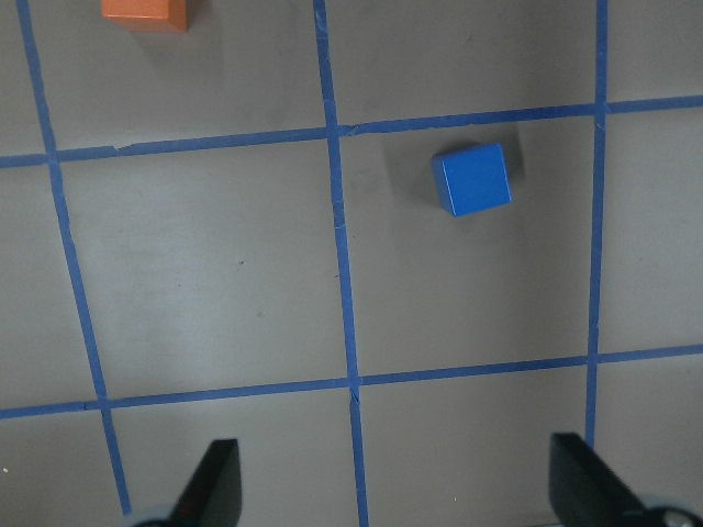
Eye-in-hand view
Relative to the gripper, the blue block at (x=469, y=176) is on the right.
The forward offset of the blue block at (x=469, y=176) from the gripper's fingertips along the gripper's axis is 26.1 cm.
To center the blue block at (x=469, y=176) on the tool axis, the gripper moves 8.0 cm to the right and 9.9 cm up.
